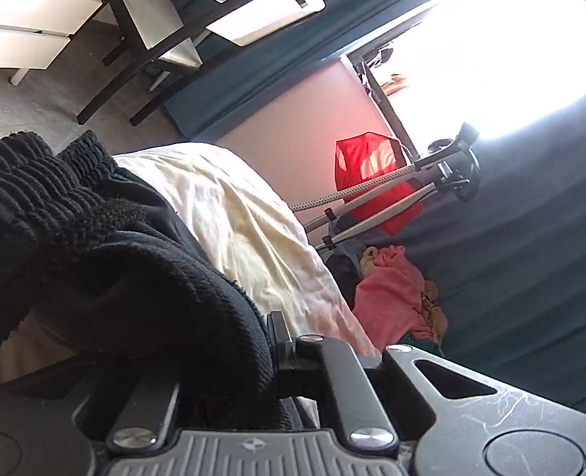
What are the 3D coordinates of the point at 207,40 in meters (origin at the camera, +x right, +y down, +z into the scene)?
(-0.388, -0.933, 1.734)

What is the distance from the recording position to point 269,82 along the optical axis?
6.077 feet

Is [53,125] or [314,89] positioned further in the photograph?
[314,89]

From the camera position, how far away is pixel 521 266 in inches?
72.18

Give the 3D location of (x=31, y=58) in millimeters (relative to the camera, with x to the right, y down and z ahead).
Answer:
(-856, -598, 1052)

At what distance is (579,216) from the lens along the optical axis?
166.0 cm

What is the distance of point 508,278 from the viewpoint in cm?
186.9

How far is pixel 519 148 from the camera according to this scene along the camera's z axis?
167.2 cm

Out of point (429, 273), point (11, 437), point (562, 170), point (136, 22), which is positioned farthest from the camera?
point (429, 273)

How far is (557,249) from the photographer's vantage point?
5.730ft

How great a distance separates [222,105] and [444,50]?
3.858 feet

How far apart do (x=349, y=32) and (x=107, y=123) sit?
116.8 cm

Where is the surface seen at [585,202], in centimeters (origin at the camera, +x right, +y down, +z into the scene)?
(146.0, -15.7, 163.1)

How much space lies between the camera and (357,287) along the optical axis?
169.3 cm

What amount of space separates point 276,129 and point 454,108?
91.8cm

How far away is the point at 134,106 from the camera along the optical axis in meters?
1.759

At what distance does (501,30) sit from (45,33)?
80.23 inches

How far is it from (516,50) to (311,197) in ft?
4.413

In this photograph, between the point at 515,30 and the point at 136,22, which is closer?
the point at 136,22

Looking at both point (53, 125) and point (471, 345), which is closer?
point (53, 125)

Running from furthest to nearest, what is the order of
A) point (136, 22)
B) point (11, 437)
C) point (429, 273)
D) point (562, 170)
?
point (429, 273) > point (562, 170) > point (136, 22) > point (11, 437)

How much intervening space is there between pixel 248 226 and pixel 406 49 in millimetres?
1699

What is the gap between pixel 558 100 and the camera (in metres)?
1.582
